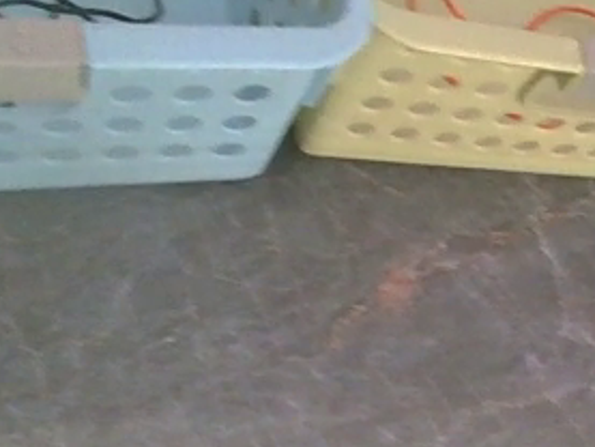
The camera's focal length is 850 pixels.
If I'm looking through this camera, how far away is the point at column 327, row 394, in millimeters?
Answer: 246 mm, roughly.
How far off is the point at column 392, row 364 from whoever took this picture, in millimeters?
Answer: Estimated at 255 mm.
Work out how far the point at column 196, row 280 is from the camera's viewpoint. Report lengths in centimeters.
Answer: 25.1 cm, roughly.
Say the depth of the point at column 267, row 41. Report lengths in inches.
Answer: The depth is 7.4 in.
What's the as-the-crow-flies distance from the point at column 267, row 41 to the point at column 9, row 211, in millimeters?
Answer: Close to 101 mm.
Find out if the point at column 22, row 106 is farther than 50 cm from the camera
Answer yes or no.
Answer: No.
